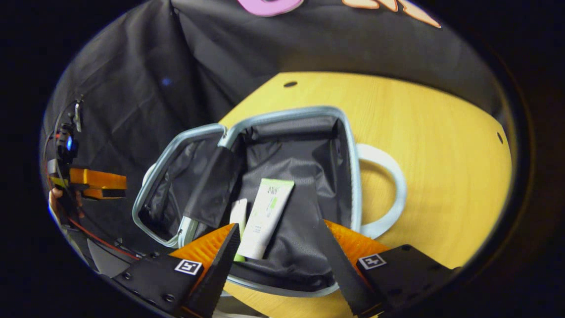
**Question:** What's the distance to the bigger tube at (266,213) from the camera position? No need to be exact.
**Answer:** 23 centimetres.

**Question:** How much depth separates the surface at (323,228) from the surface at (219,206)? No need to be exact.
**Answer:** Around 10 centimetres, I think.

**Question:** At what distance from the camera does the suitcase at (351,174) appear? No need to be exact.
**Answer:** I'd estimate 18 centimetres.

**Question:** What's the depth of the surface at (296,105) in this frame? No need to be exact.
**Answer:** About 46 centimetres from the camera.

